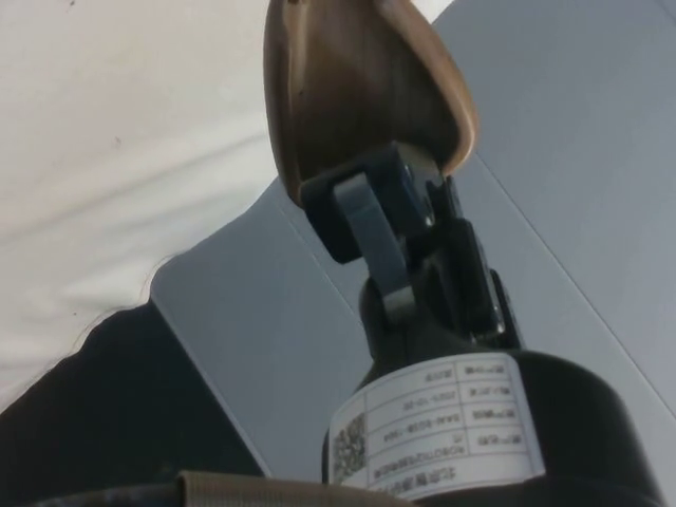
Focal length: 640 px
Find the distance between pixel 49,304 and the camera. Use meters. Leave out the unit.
0.635
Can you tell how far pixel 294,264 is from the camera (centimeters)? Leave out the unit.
131.9
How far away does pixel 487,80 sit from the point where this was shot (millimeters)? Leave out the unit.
1127
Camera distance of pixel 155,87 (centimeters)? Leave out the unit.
41.8
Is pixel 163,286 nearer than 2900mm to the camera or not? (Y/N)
Y
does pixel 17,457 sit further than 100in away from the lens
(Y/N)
N
